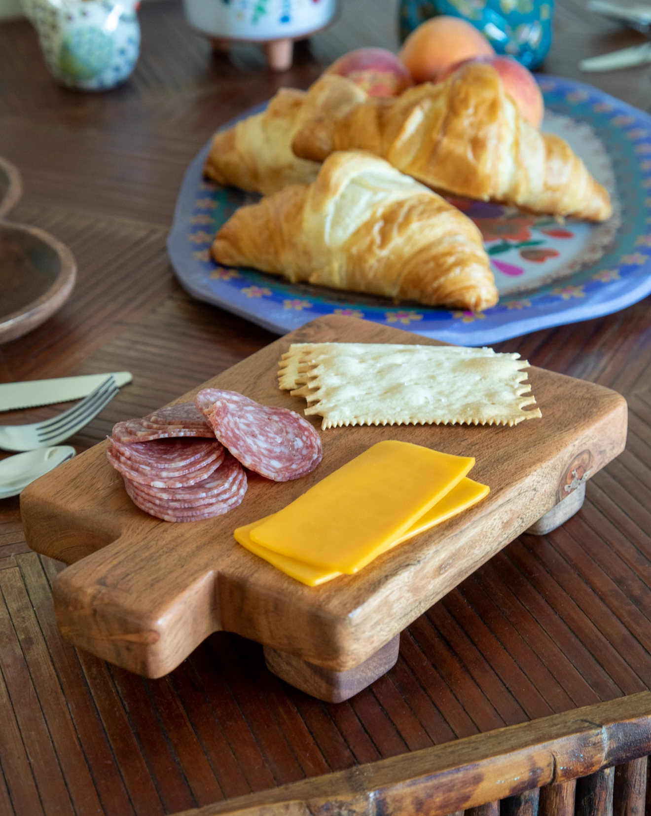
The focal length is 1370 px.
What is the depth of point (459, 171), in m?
0.727
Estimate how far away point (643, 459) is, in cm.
57.5
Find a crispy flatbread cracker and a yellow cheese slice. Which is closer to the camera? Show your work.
Crispy flatbread cracker: at (410, 384), depth ≈ 52.9 cm
Yellow cheese slice: at (324, 575), depth ≈ 43.3 cm
Depths: 43.3 < 52.9
Closer to the camera: yellow cheese slice
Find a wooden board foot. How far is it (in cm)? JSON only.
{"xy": [331, 679], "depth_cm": 45.0}
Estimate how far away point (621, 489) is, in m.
0.556
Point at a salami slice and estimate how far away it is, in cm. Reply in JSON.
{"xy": [263, 434], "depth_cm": 48.8}
